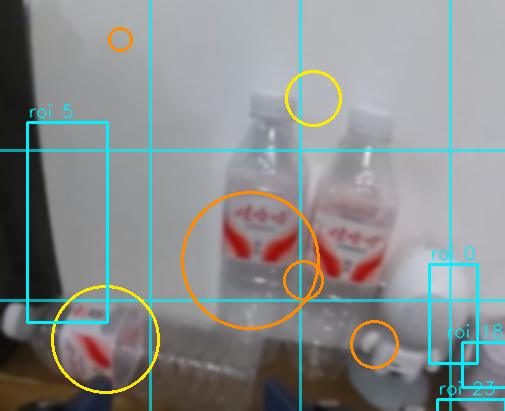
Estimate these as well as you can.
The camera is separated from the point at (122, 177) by 0.333 metres.
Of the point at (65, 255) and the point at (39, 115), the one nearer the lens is the point at (39, 115).
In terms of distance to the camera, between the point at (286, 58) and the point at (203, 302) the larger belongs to the point at (203, 302).
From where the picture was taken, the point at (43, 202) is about 0.340 metres away.
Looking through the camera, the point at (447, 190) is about 0.308 metres away.
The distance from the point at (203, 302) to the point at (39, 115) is 0.240 metres.
